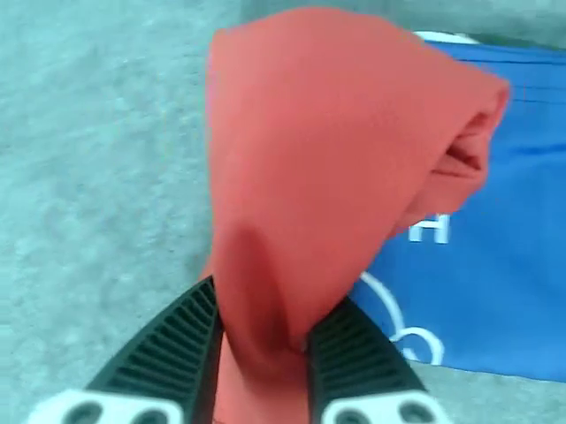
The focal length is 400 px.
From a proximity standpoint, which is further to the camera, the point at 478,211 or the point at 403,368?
the point at 478,211

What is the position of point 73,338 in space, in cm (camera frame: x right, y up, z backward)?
(-14.0, -8.1, -25.8)

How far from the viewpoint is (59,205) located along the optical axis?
0.26 meters

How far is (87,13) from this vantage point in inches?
9.71

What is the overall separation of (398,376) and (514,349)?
14.3 cm

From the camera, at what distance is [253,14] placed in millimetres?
235

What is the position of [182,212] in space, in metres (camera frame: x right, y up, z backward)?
(-0.067, 0.000, -0.246)

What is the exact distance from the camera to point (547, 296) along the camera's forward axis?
195 mm

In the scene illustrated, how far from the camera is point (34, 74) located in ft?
0.83

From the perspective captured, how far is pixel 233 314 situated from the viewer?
0.375 ft

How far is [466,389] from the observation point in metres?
0.24

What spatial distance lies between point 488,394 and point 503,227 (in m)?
0.11

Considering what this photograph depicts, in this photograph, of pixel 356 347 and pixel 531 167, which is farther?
pixel 531 167

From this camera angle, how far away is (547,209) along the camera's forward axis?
195 millimetres

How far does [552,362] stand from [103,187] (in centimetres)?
26.6

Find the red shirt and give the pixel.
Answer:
(327, 150)

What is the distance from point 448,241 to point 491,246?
0.066 feet

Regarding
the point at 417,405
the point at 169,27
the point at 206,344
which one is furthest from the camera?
the point at 169,27
